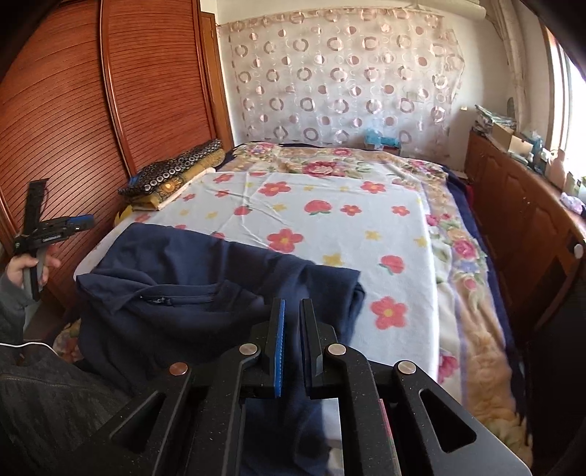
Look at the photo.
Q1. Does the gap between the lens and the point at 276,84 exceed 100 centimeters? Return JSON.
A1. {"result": true}

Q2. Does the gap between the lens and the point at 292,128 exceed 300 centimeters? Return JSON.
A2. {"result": false}

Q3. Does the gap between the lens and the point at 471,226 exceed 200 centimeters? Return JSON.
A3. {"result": false}

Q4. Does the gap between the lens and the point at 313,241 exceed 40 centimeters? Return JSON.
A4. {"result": false}

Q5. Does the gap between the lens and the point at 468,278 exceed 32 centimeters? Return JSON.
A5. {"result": true}

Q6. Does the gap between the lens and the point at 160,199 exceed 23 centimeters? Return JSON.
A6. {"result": true}

